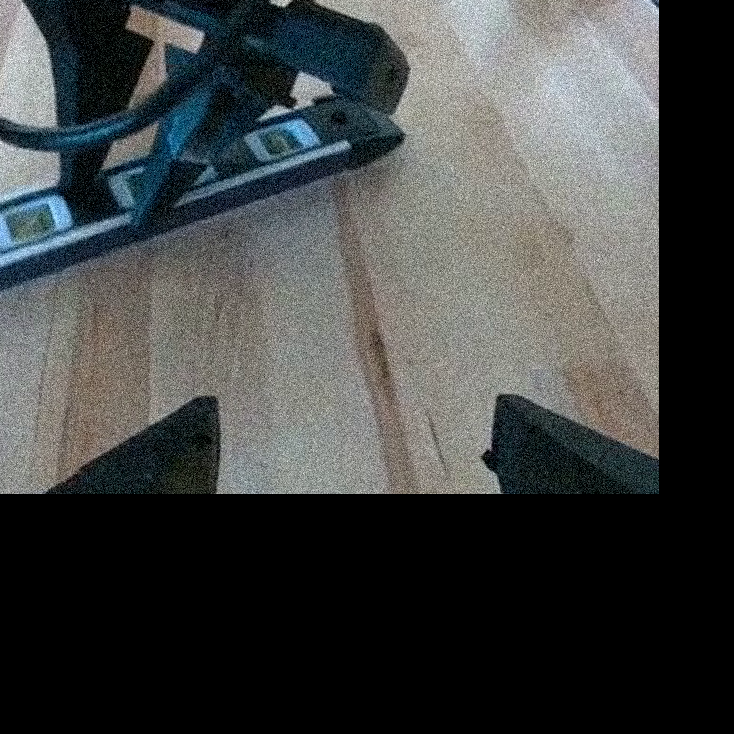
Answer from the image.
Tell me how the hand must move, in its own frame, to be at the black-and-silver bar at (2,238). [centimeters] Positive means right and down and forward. [-13.4, -0.2, 14.3]
